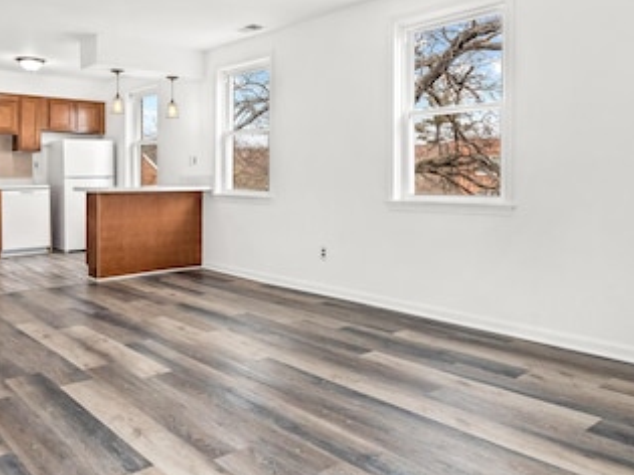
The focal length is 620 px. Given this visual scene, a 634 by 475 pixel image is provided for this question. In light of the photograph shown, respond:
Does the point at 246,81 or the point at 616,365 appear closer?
the point at 616,365

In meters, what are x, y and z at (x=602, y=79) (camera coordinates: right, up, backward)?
(1.58, 0.89, -3.51)

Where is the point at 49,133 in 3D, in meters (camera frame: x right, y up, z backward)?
(-3.79, 1.46, -8.37)

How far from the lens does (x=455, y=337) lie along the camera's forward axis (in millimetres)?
4027

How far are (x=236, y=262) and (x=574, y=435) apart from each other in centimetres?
408

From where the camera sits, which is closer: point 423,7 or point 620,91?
point 620,91

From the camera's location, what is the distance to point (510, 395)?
3.04 metres

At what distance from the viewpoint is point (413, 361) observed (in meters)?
3.53

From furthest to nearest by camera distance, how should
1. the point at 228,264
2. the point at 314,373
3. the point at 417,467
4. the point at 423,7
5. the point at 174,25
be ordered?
the point at 228,264 → the point at 174,25 → the point at 423,7 → the point at 314,373 → the point at 417,467

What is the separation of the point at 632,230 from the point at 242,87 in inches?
159

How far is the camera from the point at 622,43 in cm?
341

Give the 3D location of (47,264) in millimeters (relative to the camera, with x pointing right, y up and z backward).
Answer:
(-3072, -300, -6869)

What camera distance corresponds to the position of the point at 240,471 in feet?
7.36

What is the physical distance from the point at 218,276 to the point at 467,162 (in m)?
2.84

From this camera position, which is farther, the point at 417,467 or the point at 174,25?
the point at 174,25

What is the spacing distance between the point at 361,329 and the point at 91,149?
5371 millimetres

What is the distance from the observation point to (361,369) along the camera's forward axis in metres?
3.37

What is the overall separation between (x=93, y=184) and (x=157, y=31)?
10.4ft

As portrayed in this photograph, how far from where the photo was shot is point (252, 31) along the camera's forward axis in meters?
5.65

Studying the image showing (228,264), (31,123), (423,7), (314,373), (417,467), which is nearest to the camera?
(417,467)

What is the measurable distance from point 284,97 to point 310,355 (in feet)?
8.96

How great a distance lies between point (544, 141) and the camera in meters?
3.79

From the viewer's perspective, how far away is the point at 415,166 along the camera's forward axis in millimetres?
4650
